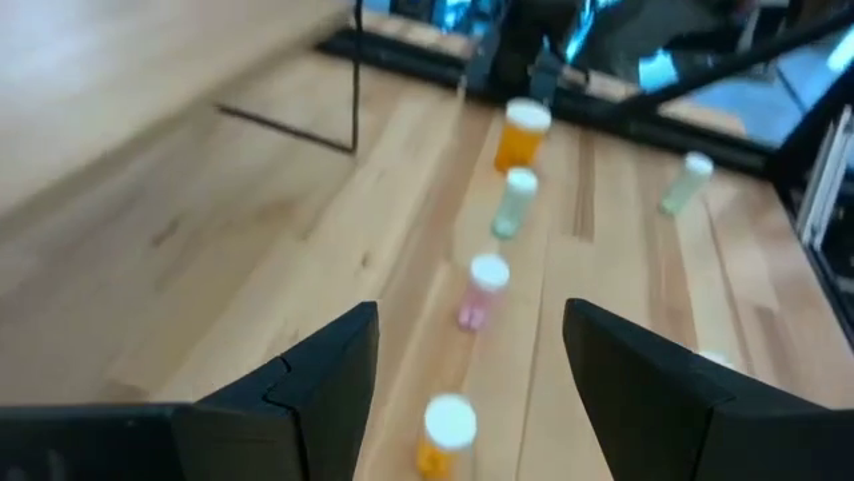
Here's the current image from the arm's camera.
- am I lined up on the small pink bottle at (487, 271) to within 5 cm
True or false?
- false
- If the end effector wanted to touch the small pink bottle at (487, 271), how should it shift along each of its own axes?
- 2.6 cm right; 5.9 cm down; 16.6 cm forward
